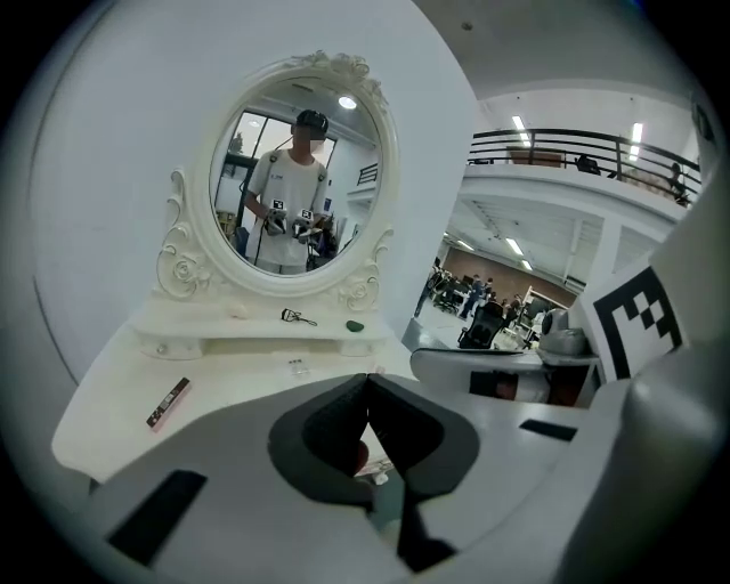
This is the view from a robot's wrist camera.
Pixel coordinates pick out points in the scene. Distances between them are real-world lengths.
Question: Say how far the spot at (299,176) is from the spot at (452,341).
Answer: 3657 mm.

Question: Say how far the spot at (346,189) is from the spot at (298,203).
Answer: 145 mm.

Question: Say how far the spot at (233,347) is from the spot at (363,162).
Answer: 643 mm.

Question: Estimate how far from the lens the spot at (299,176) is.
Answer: 392 mm.

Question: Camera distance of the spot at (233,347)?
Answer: 388 mm.

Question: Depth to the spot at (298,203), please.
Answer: 422 mm.

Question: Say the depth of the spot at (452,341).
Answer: 3200 mm.

